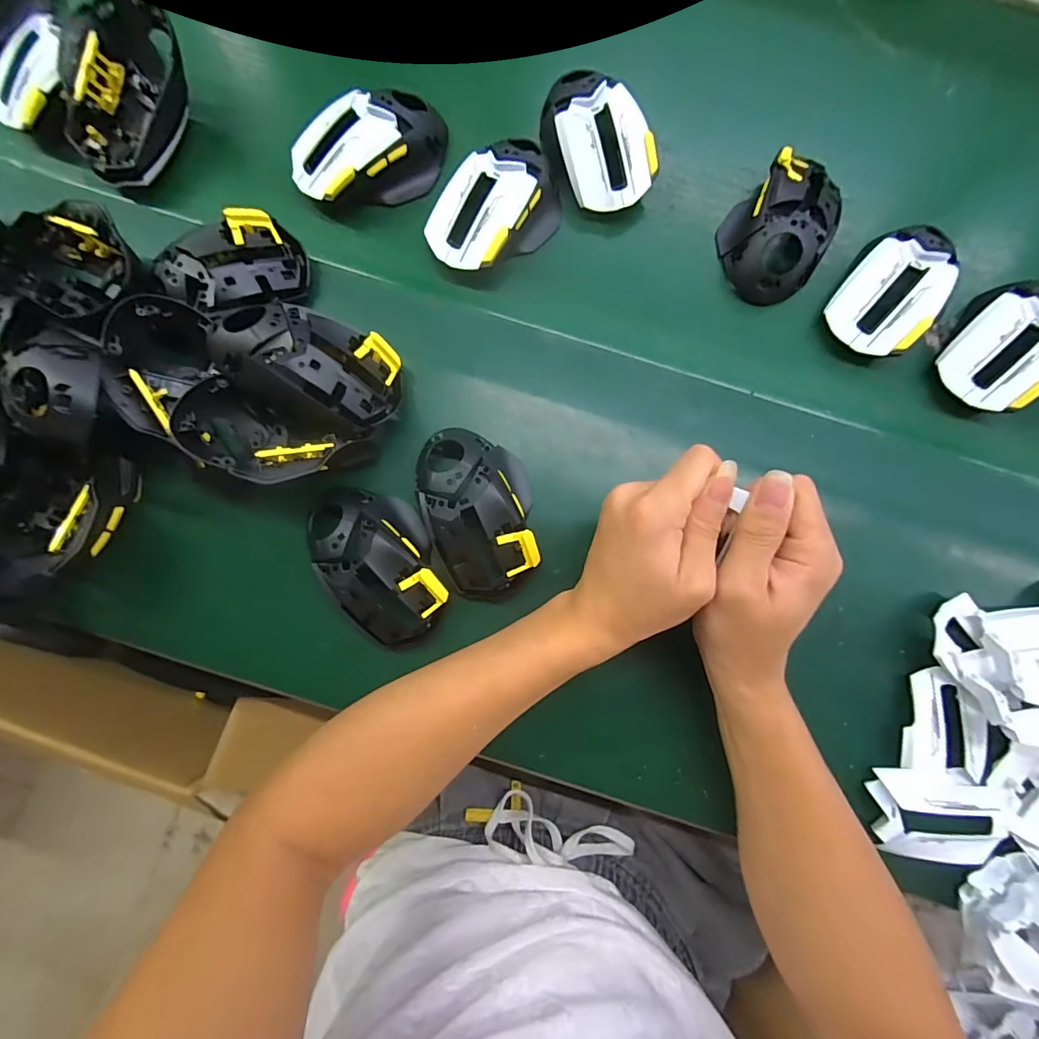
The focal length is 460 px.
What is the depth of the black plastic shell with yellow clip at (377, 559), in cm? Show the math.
Edge pixels: (339, 488), (409, 645)
True size ~ 11.3 cm
Apparent size = sqrt((409 - 339)**2 + (645 - 488)**2) = 172 px
Depth = focal length * true size / apparent size = 460 * 11.3 / 172 = 30.2 cm
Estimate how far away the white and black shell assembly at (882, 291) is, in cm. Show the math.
Edge pixels: (936, 228), (853, 353)
True size ~ 11.0 cm
Apparent size = sqrt((936 - 853)**2 + (353 - 228)**2) = 150 px
Depth = focal length * true size / apparent size = 460 * 11.0 / 150 = 33.7 cm
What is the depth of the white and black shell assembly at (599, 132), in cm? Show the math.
Edge pixels: (561, 76), (637, 203)
True size ~ 11.1 cm
Apparent size = sqrt((637 - 561)**2 + (203 - 76)**2) = 148 px
Depth = focal length * true size / apparent size = 460 * 11.1 / 148 = 34.5 cm
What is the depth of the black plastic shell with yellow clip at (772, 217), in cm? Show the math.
Edge pixels: (827, 173), (731, 289)
True size ~ 11.3 cm
Apparent size = sqrt((827 - 731)**2 + (289 - 173)**2) = 151 px
Depth = focal length * true size / apparent size = 460 * 11.3 / 151 = 34.4 cm
